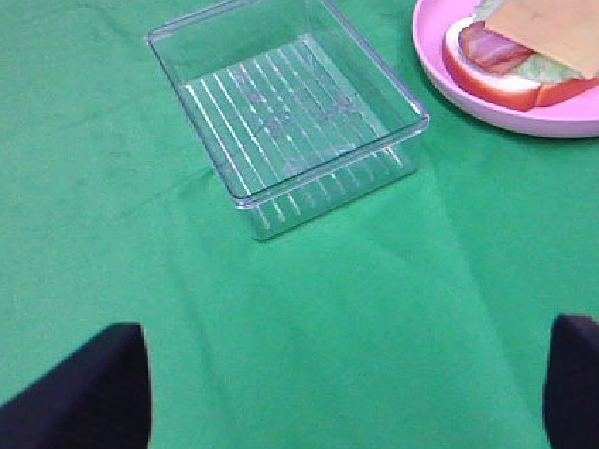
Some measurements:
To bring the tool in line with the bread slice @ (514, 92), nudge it right.
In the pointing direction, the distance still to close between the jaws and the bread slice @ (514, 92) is 36.5 cm.
